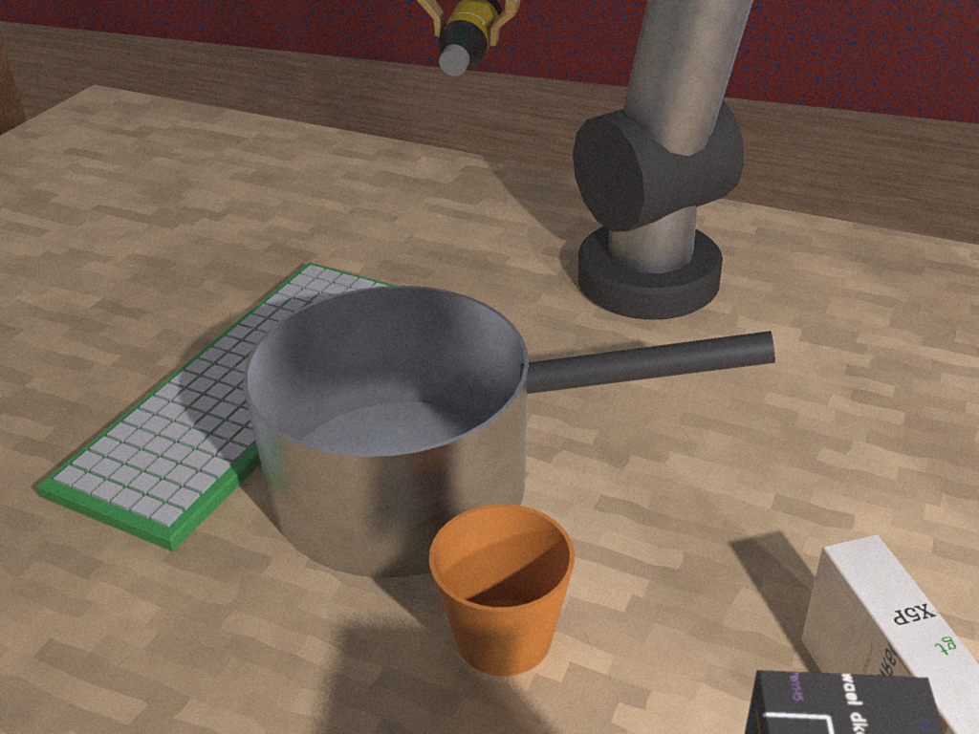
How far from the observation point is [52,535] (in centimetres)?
80.0

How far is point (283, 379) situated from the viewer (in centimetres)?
83.1

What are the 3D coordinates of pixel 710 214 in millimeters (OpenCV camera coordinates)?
(235, -162, 1159)

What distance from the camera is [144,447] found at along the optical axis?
850 mm

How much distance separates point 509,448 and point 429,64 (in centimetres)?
291.6

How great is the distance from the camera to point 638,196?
925mm

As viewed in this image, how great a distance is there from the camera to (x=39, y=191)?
1.238 m

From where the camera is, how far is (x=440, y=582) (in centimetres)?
65.2

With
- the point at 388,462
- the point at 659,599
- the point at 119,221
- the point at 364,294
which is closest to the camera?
the point at 388,462

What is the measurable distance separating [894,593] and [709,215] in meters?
0.607

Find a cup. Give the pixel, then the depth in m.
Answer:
(502, 575), 0.727 m

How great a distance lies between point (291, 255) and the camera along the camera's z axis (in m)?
1.111

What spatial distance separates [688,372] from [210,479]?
36.2 centimetres

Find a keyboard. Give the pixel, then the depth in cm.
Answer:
(186, 431), 86.8 cm

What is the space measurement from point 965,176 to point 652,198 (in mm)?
2188

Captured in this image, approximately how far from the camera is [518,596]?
0.732 meters

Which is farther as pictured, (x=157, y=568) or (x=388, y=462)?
(x=157, y=568)

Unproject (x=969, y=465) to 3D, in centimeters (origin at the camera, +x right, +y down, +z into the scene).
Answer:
(36.8, 7.6, 83.6)

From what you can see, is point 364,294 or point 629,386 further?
point 629,386
